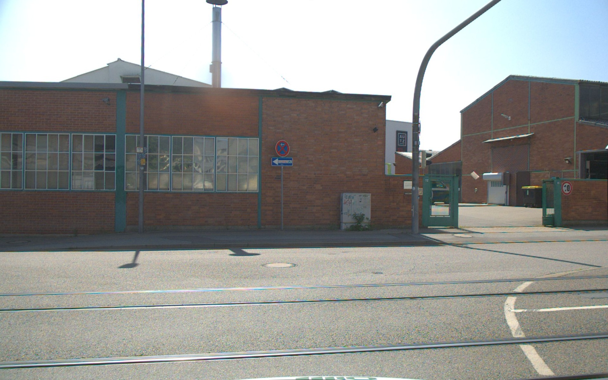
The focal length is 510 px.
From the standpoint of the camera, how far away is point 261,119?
19.5 metres

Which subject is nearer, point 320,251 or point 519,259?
point 519,259

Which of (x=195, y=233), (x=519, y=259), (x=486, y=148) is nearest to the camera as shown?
(x=519, y=259)

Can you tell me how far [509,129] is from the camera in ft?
120

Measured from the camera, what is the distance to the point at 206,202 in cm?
1912

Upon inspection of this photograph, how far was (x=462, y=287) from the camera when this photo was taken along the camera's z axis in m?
8.11

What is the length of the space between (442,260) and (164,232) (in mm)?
10561

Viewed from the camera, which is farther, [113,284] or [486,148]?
[486,148]

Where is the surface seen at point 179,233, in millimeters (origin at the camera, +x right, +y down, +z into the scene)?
(-4618, 1577, 18218)

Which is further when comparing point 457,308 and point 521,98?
point 521,98

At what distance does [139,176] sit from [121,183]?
0.70 meters

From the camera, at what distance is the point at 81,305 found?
6.82 metres

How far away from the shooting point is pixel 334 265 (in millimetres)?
10994

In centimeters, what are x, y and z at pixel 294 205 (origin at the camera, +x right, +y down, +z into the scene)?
(-55, 67, 1975)

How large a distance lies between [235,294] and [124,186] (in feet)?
41.1

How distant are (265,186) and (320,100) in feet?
12.7

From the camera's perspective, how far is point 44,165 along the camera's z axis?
18.8 metres

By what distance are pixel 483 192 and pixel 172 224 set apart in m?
27.7

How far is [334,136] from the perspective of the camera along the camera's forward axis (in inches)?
789

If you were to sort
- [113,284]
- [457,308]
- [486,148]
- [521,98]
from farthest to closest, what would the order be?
[486,148] > [521,98] > [113,284] > [457,308]

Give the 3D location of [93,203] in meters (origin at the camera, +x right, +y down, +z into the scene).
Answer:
(-7.82, 0.58, 18.55)

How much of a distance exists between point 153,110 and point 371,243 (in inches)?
363

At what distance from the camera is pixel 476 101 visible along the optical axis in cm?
4038
